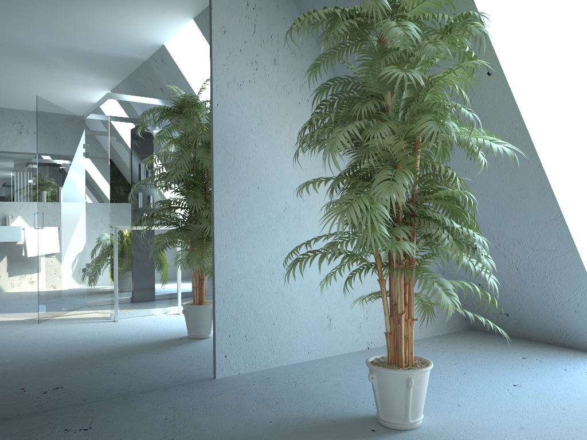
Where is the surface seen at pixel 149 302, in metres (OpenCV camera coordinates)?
(-0.75, 0.43, 2.66)

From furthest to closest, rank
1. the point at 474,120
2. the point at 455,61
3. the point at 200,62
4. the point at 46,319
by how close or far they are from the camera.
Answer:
1. the point at 200,62
2. the point at 455,61
3. the point at 46,319
4. the point at 474,120

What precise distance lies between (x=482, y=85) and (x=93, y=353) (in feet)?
7.85

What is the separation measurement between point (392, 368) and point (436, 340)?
67.3 inches

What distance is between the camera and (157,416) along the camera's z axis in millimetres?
2293

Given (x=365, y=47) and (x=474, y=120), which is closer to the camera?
(x=474, y=120)

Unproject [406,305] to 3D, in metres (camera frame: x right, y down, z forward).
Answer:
(0.49, 0.37, 2.20)

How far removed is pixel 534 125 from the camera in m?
2.66

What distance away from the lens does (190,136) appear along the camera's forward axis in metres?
2.80

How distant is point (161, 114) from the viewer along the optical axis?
2.71m

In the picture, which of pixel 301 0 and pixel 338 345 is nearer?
pixel 301 0

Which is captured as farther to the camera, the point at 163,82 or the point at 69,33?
the point at 163,82

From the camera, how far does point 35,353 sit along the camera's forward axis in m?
2.35

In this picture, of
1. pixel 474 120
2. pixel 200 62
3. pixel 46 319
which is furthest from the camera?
pixel 200 62

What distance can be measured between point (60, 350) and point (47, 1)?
1658 mm

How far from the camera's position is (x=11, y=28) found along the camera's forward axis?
7.61ft

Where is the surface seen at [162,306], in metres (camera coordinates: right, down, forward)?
(-0.69, 0.46, 2.69)

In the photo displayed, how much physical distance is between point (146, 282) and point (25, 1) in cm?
145

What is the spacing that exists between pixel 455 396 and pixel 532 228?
3.74ft

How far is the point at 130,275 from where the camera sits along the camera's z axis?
2.60m

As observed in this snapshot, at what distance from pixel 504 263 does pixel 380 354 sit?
58.6 inches

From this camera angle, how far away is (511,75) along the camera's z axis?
2.55 meters

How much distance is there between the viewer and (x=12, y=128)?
232cm
